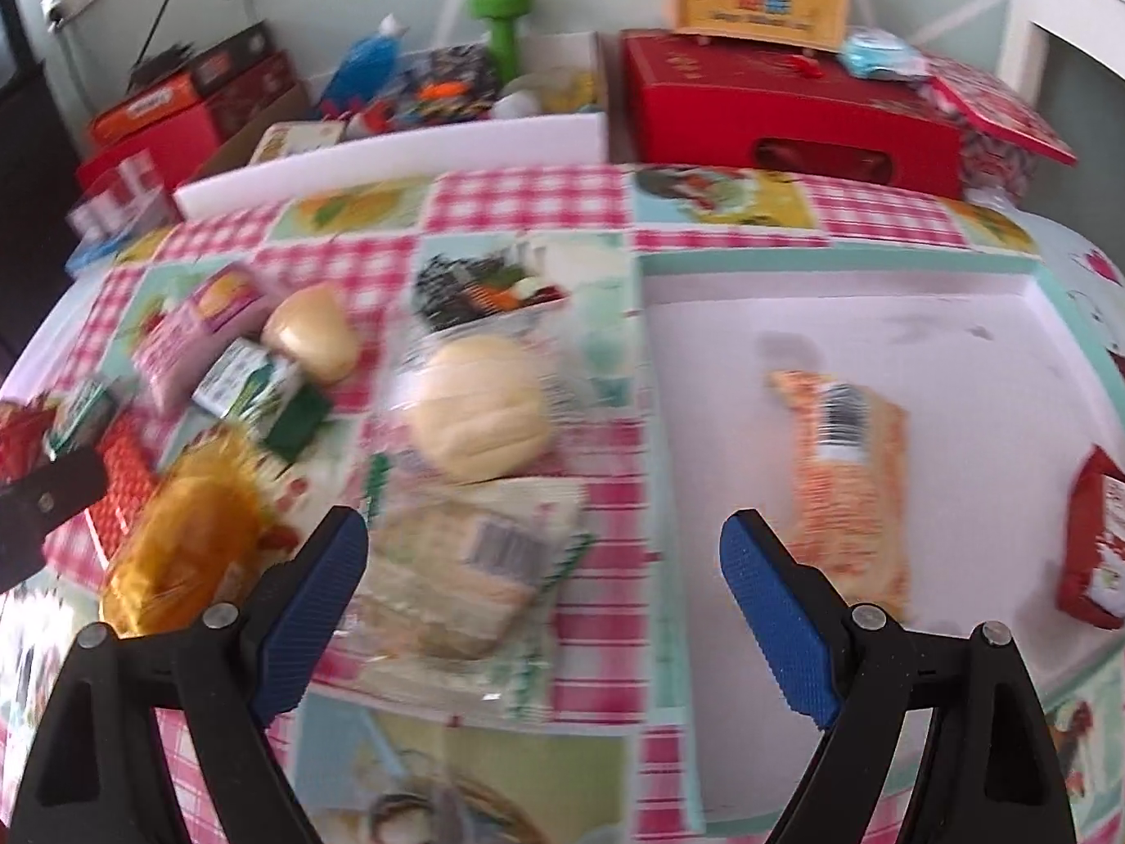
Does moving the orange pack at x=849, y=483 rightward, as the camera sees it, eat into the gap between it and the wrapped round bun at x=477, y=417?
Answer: No.
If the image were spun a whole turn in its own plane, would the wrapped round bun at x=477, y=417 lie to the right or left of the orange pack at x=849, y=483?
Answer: Left.
